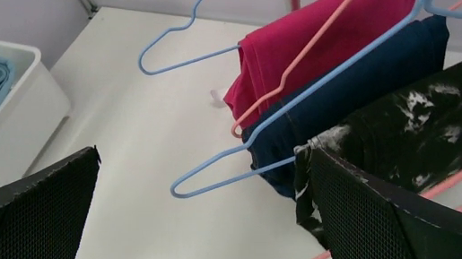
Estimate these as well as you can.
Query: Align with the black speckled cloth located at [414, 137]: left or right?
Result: right
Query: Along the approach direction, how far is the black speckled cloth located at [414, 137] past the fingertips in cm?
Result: 10
